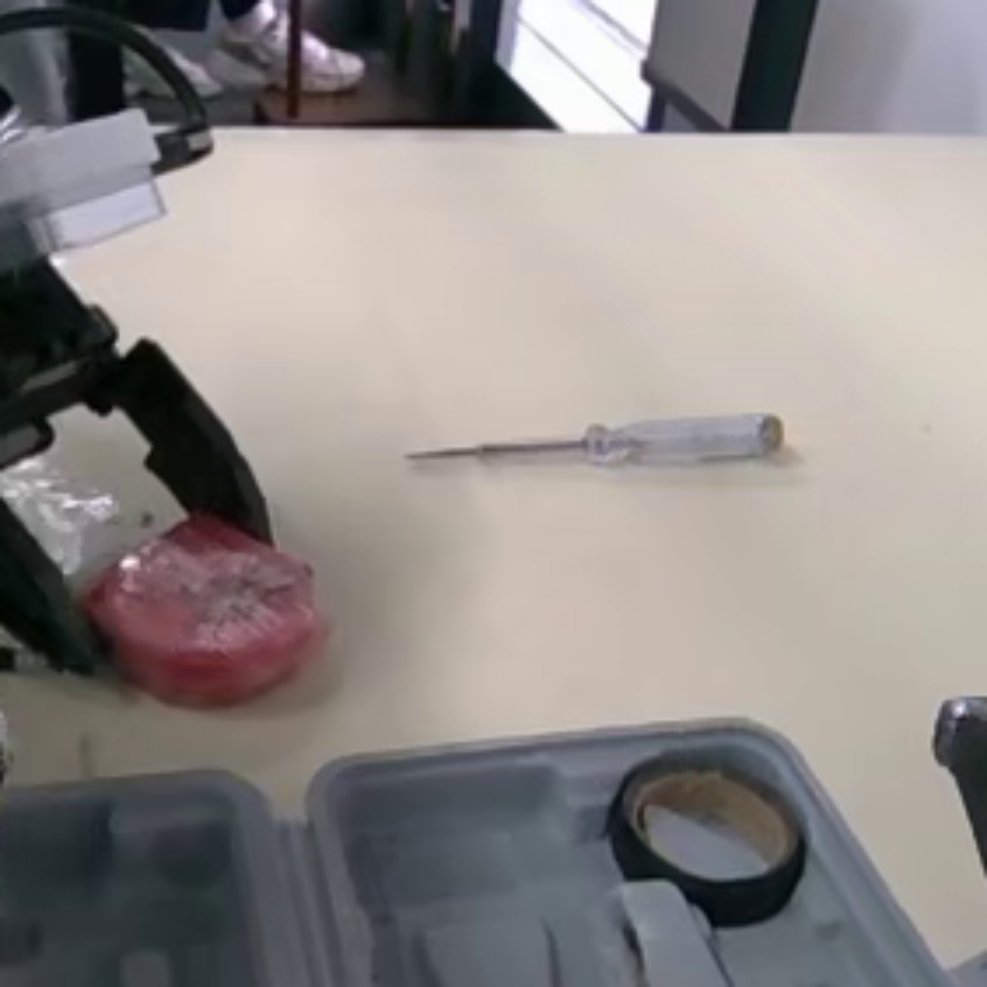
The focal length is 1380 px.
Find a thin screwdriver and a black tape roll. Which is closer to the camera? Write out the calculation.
Thin screwdriver: pixel (719, 435), depth ≈ 45.3 cm
Black tape roll: pixel (687, 785), depth ≈ 31.4 cm
Compare the depths: 31.4 < 45.3
Closer: black tape roll
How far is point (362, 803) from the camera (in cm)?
31.2
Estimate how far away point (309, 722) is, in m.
0.358
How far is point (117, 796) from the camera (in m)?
0.303
